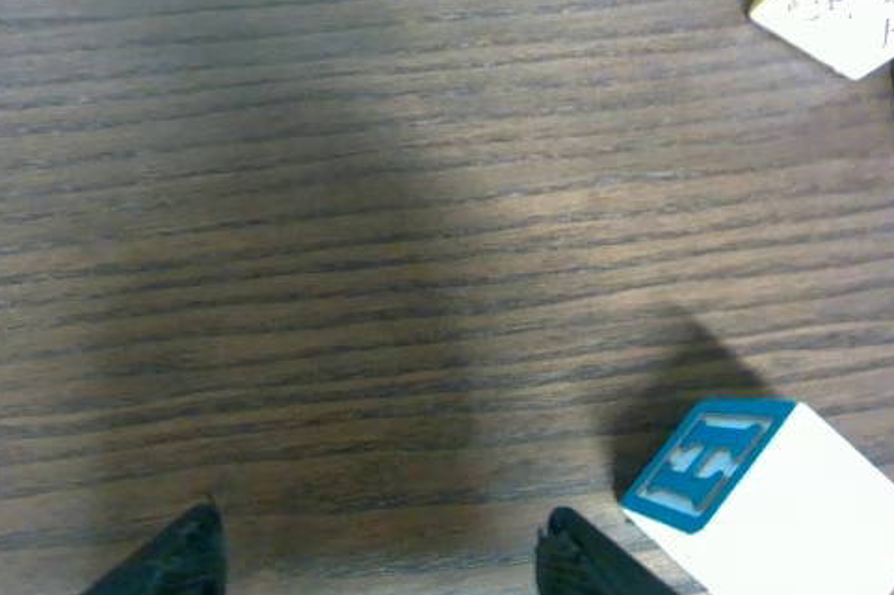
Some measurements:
The end effector reaches the pale block near [757, 499] with its fingertips after moving 0.062 meters to the right, 0.004 meters up and 0.004 meters forward.
